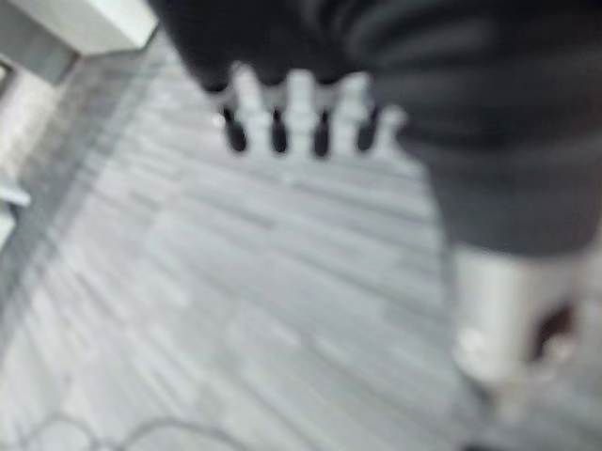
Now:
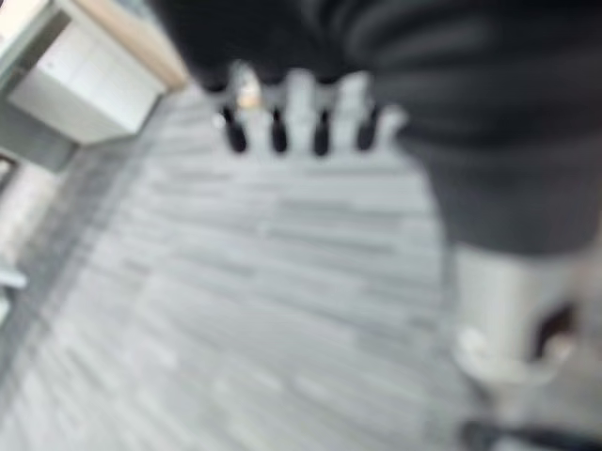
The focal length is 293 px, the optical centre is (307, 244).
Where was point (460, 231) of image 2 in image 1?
on the gripper
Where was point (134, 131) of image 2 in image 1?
[140, 45]
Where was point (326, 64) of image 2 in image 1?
on the gripper
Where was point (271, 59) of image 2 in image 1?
on the gripper
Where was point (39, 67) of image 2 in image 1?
out of view
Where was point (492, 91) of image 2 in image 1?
on the gripper
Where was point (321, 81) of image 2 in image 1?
on the gripper
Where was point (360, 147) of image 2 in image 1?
on the gripper
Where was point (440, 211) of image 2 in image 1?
on the gripper
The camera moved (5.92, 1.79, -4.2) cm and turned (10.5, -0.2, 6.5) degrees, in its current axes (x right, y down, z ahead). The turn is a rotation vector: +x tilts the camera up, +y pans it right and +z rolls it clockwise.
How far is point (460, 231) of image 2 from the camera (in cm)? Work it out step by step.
Same point in image 1: it moves with the camera, so can't triangulate
Estimated depth ≈ 8.6 cm
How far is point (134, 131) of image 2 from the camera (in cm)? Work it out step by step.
Same point in image 1: (140, 45)
Lens distortion: small
Without the rotation = (140, 45) rotated by (-10.5, 0.2, -6.5) degrees = (140, 133)
Parallax in x = 140 - 134 = 6 px, too small to triangulate
Estimated depth ≈ 145.0 cm
